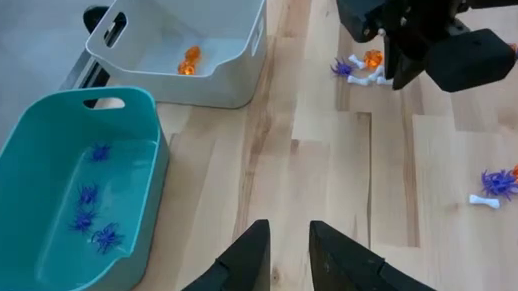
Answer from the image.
(1) Does the white bone at (492,203) lie closer than 0.13m to the tips of the claw?
Solution: No
(2) gap between jaw tips and the purple spider at (499,181)? Use m. A rough figure will do. Tell me briefly.
Solution: I'd put it at 0.29m.
